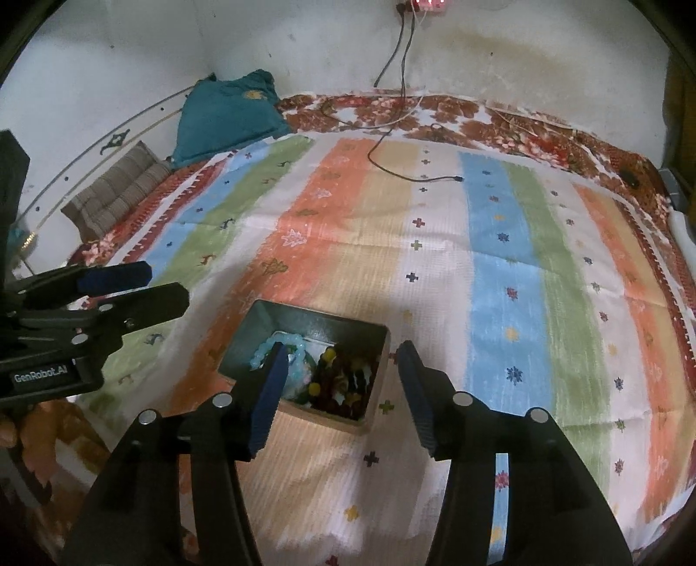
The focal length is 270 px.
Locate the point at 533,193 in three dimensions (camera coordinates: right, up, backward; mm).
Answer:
(408, 201, -459)

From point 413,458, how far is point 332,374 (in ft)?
0.388

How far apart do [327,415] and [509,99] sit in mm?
1078

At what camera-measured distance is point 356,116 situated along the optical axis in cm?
73.6

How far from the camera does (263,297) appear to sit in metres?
0.336

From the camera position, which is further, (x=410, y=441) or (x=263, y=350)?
(x=263, y=350)

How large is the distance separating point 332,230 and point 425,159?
315mm

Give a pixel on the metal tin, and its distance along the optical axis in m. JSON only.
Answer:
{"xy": [261, 322], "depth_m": 0.277}

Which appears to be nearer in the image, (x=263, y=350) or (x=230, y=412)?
(x=230, y=412)

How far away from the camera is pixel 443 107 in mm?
713

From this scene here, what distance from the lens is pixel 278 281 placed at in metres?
0.355

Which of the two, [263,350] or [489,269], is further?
[489,269]

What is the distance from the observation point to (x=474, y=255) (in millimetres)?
342

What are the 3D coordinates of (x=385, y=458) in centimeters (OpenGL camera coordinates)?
(3.5, -15.8, -20.7)

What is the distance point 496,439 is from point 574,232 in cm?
53.6

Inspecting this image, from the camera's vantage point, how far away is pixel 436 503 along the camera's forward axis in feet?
0.558

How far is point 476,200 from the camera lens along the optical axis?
440 millimetres

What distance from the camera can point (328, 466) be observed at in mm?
206
